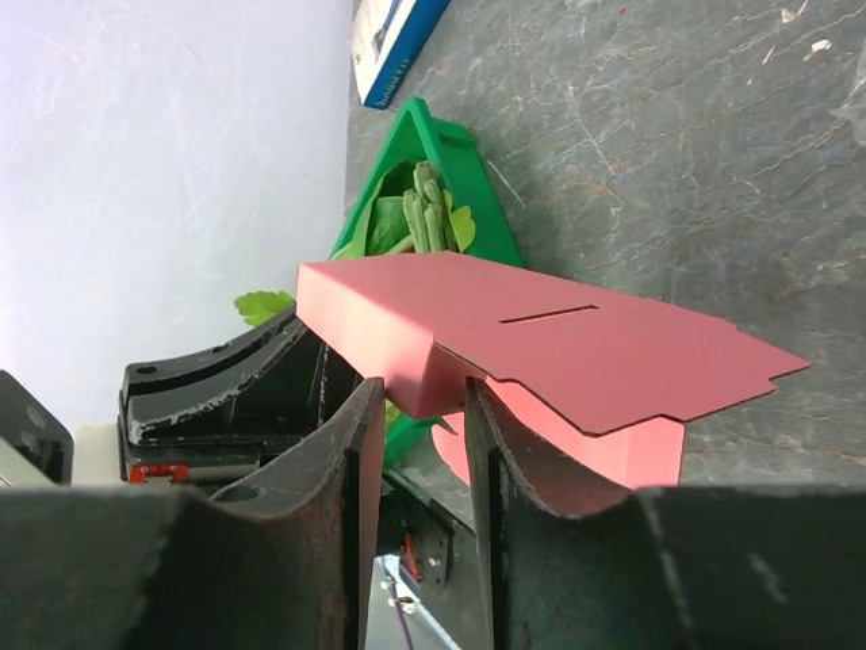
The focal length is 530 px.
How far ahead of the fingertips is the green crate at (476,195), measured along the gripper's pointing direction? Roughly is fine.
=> 27 cm
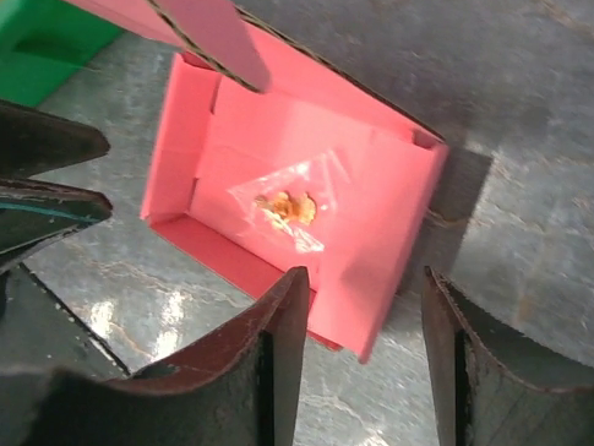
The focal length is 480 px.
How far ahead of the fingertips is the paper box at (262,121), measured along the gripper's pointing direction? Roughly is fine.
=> 9 cm
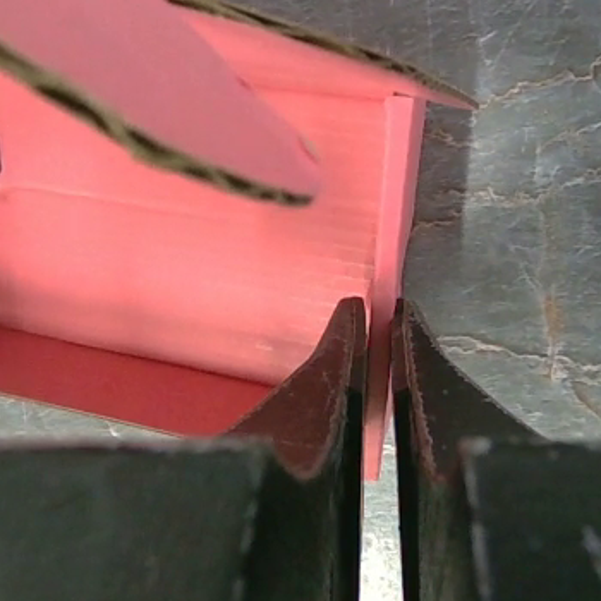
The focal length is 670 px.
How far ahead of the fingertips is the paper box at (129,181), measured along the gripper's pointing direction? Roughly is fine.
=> 4 cm
